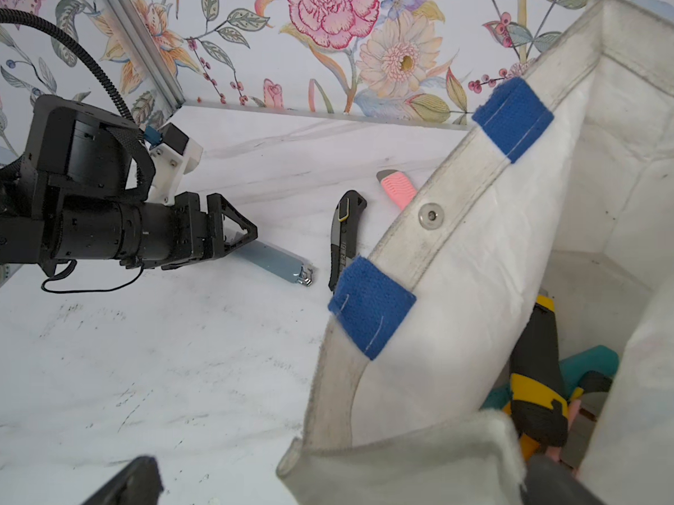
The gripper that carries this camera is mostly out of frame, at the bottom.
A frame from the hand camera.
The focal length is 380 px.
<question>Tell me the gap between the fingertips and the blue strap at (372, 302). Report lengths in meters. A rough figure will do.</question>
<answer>0.09</answer>
